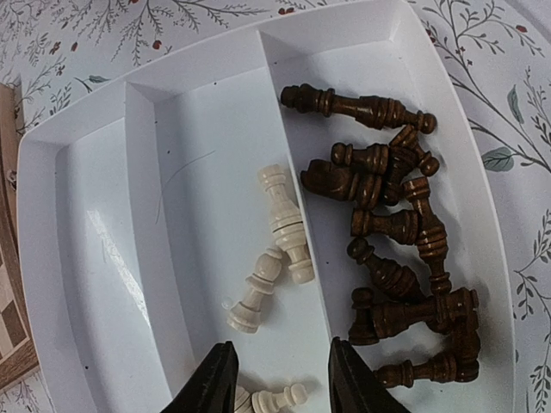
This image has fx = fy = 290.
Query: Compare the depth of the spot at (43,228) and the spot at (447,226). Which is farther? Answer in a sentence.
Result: That's the spot at (43,228).
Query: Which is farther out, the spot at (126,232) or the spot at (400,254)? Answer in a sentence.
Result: That's the spot at (126,232).
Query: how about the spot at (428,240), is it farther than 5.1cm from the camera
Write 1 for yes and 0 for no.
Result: 1
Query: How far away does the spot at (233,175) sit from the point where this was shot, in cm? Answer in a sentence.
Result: The spot at (233,175) sits about 15.6cm away.
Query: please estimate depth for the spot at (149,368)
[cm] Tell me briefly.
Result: Approximately 15.0cm.
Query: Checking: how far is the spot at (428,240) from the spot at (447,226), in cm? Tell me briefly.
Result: approx 2.1cm
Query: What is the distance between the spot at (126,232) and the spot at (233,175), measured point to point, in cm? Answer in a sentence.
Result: They're about 7.7cm apart.
